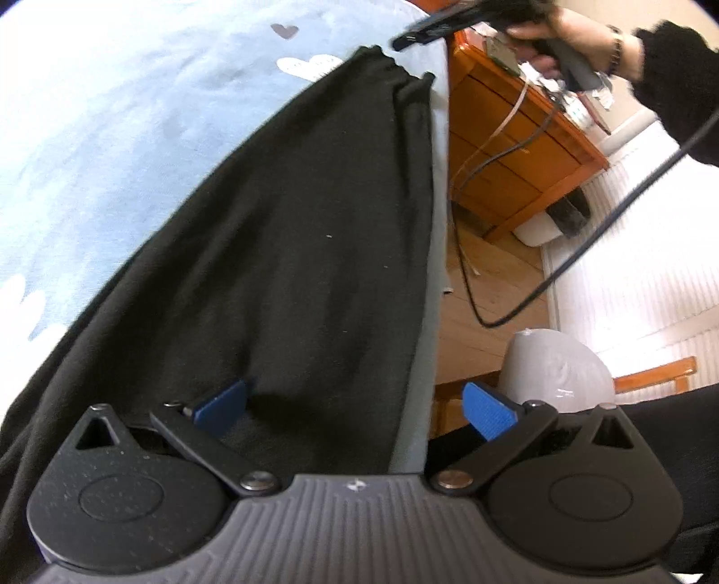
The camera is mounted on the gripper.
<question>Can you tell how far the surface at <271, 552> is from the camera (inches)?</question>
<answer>1.6 inches.</answer>
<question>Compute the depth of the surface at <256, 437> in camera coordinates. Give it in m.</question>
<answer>0.158 meters.</answer>
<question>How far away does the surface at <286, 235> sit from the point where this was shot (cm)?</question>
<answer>21.0 centimeters.</answer>
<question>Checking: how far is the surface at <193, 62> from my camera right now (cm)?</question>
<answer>23.7 centimeters.</answer>
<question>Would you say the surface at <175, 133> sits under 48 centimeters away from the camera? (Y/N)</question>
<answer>Y.</answer>
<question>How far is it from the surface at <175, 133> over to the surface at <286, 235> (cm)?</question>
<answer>12.9 centimeters.</answer>
